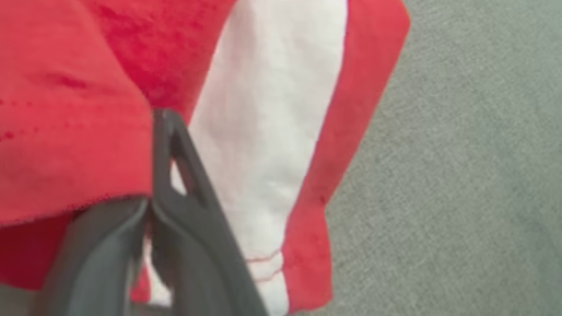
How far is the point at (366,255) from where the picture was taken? 19.5 cm from the camera.
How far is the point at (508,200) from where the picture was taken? 26.2 cm from the camera.
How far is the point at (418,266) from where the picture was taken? 20.9 cm from the camera.
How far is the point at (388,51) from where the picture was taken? 16.4 cm from the camera.
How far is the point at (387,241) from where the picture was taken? 20.5 cm from the camera.
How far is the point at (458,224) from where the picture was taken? 23.3 cm from the camera.
